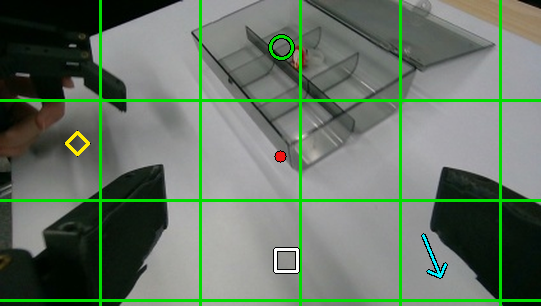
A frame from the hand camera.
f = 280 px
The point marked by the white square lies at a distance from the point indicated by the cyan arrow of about 10 cm.
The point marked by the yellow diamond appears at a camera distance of 29 cm.
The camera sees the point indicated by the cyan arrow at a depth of 17 cm.
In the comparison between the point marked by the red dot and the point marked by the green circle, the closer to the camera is the point marked by the red dot.
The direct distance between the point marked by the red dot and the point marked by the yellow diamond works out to 21 cm.
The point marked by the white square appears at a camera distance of 19 cm.
